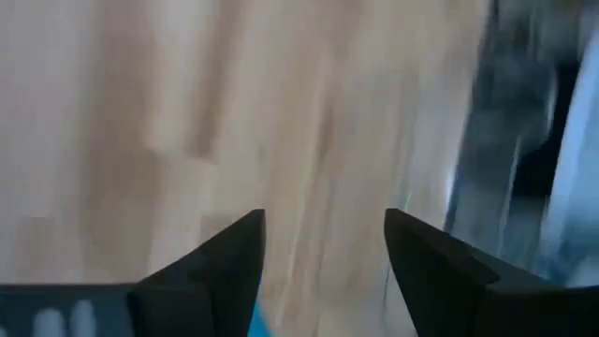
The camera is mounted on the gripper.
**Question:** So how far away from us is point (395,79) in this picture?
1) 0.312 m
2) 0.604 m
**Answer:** 1) 0.312 m

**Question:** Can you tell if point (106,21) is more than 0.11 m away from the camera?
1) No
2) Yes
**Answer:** 2) Yes

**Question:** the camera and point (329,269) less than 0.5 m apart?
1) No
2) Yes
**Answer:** 2) Yes

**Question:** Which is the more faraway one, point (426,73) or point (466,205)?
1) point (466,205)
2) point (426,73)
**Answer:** 1) point (466,205)

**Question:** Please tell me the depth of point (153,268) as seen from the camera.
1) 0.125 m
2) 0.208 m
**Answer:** 2) 0.208 m

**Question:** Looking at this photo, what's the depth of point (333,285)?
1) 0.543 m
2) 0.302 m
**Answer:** 2) 0.302 m

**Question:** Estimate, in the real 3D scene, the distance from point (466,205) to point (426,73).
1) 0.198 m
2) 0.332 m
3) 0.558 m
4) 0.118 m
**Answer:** 1) 0.198 m

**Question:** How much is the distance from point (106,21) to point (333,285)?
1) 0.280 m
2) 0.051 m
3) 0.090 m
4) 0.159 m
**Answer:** 1) 0.280 m

